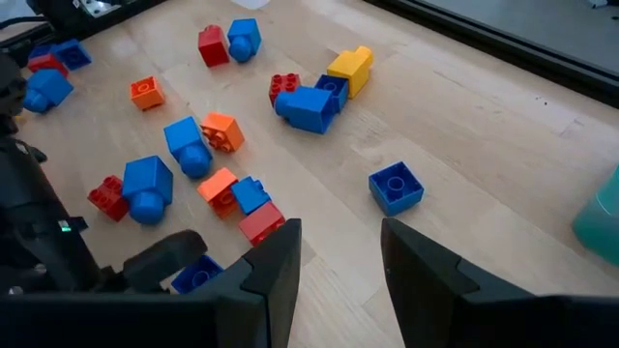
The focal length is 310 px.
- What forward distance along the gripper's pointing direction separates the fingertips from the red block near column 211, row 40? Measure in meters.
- Roughly 0.345 meters.
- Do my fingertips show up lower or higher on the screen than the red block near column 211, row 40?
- The fingertips are lower in the 2D image.
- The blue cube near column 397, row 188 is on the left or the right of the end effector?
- My answer: right.
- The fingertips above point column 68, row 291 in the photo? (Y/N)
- Y.
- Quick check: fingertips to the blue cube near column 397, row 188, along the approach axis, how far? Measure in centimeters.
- Looks like 13.4 centimeters.
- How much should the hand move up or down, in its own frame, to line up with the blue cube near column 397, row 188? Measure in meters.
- Go 0.042 meters down.
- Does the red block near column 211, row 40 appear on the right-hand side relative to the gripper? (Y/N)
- N
